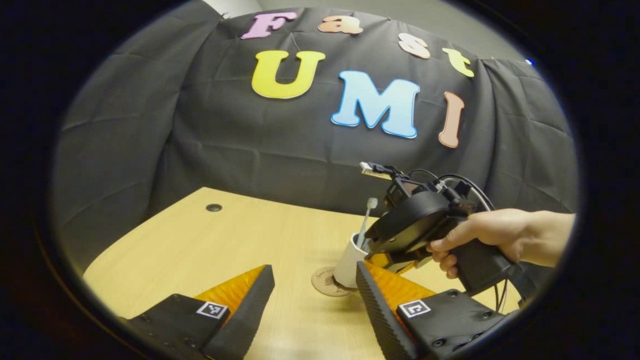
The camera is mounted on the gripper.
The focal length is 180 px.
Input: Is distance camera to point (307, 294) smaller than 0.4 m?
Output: Yes.
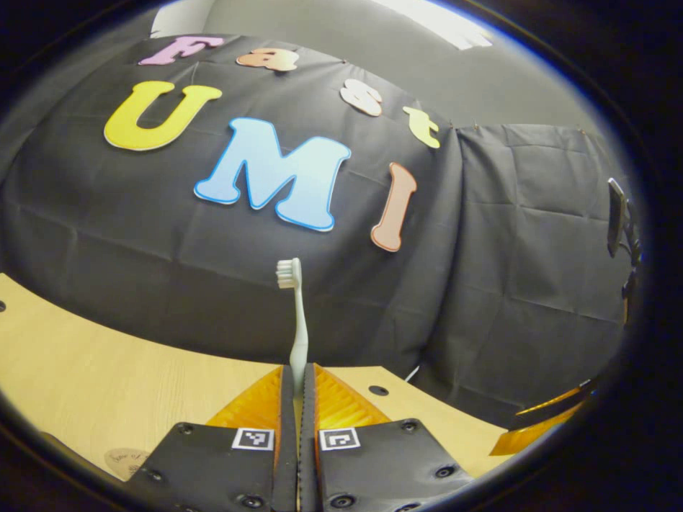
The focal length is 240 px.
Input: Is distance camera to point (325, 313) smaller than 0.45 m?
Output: No.
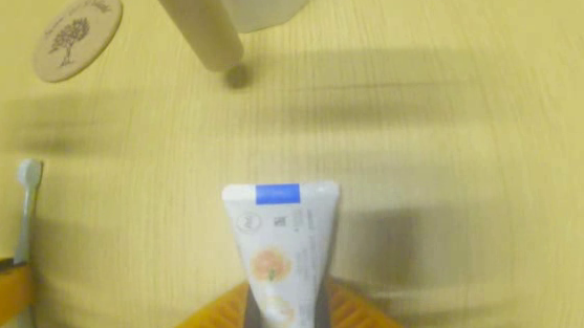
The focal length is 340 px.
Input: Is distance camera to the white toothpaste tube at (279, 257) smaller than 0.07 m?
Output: No.
